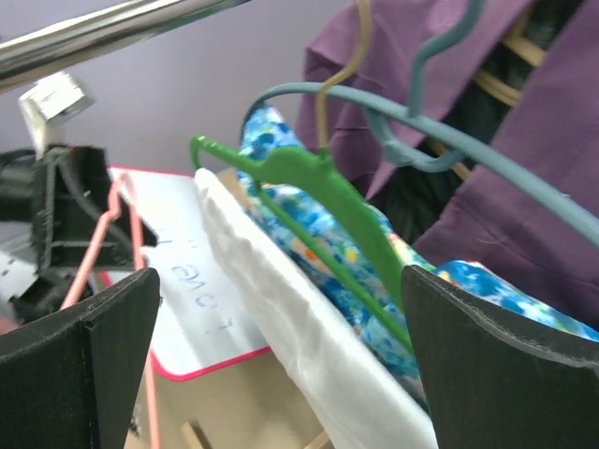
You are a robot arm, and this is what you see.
Along the viewing direction, how far away is the point at (109,421)? I'd say 102 mm.
What's the depth of the point at (43,138) in this frame? Its depth is about 329 mm.
Estimate depth: the point at (276,33). Roughly 801 mm.
